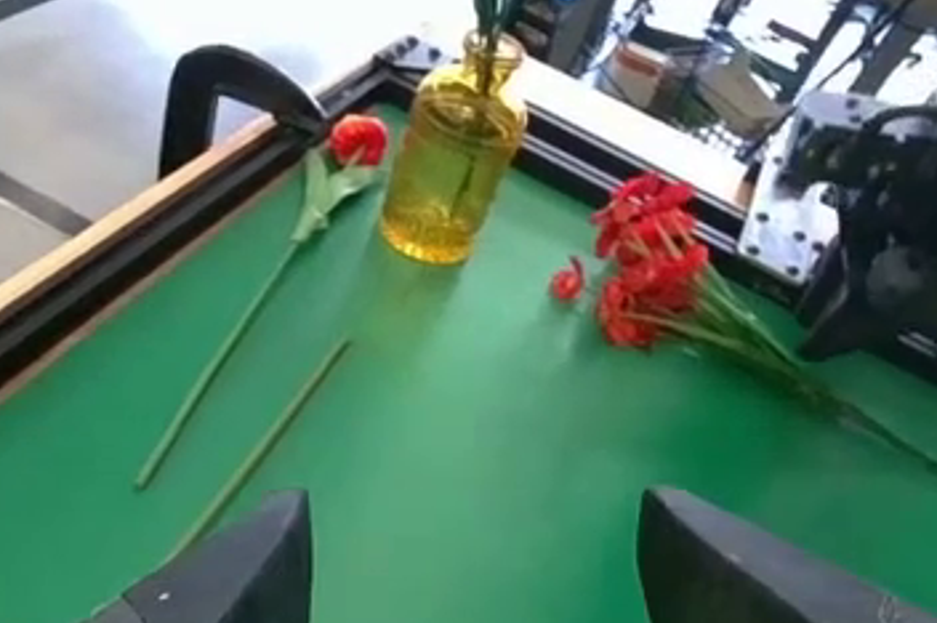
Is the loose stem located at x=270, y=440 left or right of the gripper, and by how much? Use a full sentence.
With respect to the gripper tips, the lateral displacement of the loose stem located at x=270, y=440 is 2.7 inches left.
